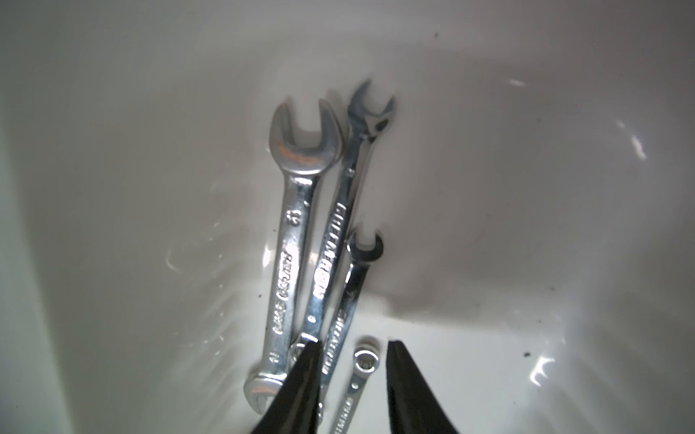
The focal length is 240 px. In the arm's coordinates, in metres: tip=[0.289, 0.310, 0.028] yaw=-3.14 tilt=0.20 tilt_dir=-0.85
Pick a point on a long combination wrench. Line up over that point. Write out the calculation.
Long combination wrench: at (340, 210)
Where the gripper would land: (354, 320)
Offset right in the picture ≈ -0.006 m
Offset up in the picture ≈ 0.050 m
Picture right, in the arm's axes = (cos(yaw), sin(yaw)) = (cos(-3.14), sin(-3.14)) = (-1.000, -0.002)
Picture up, in the arm's axes = (-sin(yaw), cos(yaw)) = (0.002, -1.000)
Move = offset right × picture right + offset up × picture up = -0.006 × (-1.000, -0.002) + 0.050 × (0.002, -1.000) = (0.006, -0.050) m
Goal = tip + move = (0.289, 0.310) + (0.006, -0.050) = (0.295, 0.260) m
Distance to move = √(0.006² + (-0.050)²) = 0.050 m
Lined up before moving (within 0.02 m)? 0.050 ≥ 0.02, so no
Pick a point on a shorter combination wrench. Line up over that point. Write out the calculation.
Shorter combination wrench: at (355, 289)
Where the gripper would land: (354, 320)
Offset right in the picture ≈ 0.000 m
Offset up in the picture ≈ 0.016 m
Picture right, in the arm's axes = (cos(yaw), sin(yaw)) = (cos(-3.14), sin(-3.14)) = (-1.000, -0.002)
Picture up, in the arm's axes = (-sin(yaw), cos(yaw)) = (0.002, -1.000)
Move = offset right × picture right + offset up × picture up = 0.000 × (-1.000, -0.002) + 0.016 × (0.002, -1.000) = (0.000, -0.016) m
Goal = tip + move = (0.289, 0.310) + (0.000, -0.016) = (0.289, 0.294) m
Distance to move = √(0.000² + (-0.016)²) = 0.016 m
Lined up before moving (within 0.02 m)? 0.016 < 0.02, so yes
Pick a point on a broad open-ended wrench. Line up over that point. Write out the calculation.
Broad open-ended wrench: at (290, 241)
Where the gripper would land: (354, 320)
Offset right in the picture ≈ -0.027 m
Offset up in the picture ≈ 0.037 m
Picture right, in the arm's axes = (cos(yaw), sin(yaw)) = (cos(-3.14), sin(-3.14)) = (-1.000, -0.002)
Picture up, in the arm's axes = (-sin(yaw), cos(yaw)) = (0.002, -1.000)
Move = offset right × picture right + offset up × picture up = -0.027 × (-1.000, -0.002) + 0.037 × (0.002, -1.000) = (0.027, -0.037) m
Goal = tip + move = (0.289, 0.310) + (0.027, -0.037) = (0.316, 0.273) m
Distance to move = √(0.027² + (-0.037)²) = 0.046 m
Lined up before moving (within 0.02 m)? 0.046 ≥ 0.02, so no
